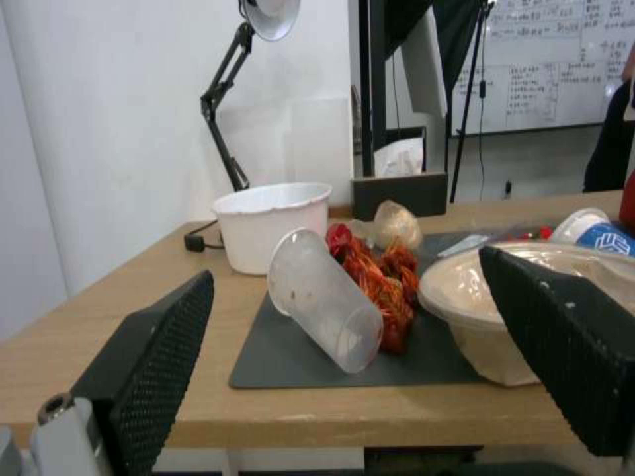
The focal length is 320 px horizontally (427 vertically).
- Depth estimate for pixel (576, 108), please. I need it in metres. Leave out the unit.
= 2.540
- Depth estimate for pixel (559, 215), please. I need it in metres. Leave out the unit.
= 0.676
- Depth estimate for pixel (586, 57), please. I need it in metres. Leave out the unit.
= 2.438
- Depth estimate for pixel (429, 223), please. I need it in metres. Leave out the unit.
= 0.732
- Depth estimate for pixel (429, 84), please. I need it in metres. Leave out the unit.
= 1.348
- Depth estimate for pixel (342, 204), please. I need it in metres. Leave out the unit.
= 0.865
